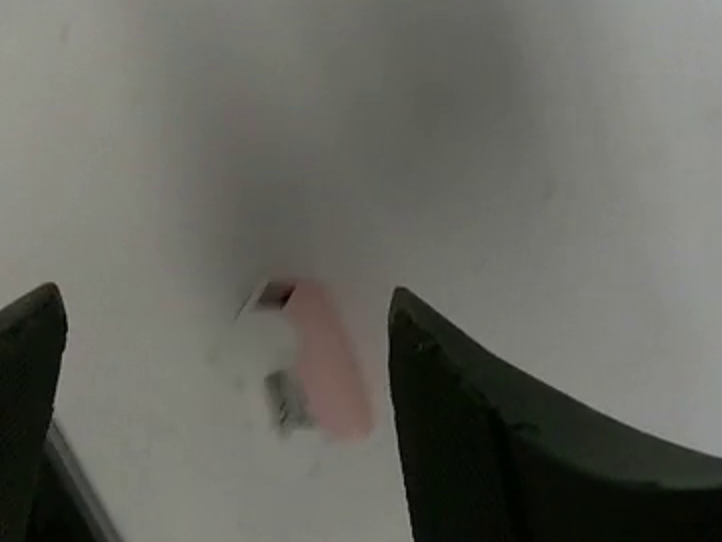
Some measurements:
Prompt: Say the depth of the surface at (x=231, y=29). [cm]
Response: 25.8 cm

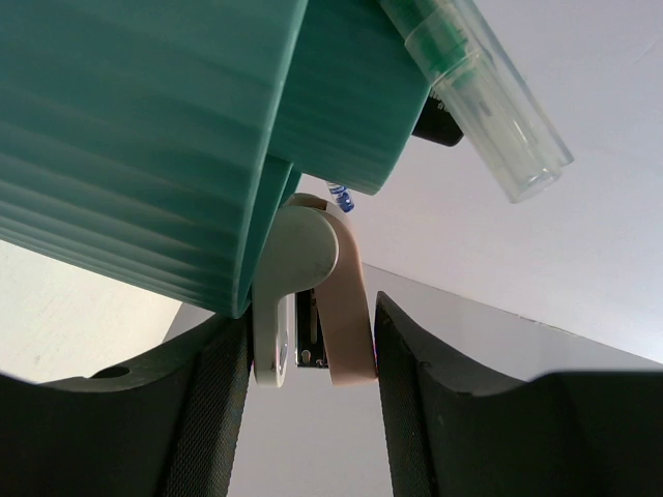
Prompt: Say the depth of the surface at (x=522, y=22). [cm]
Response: 33.9 cm

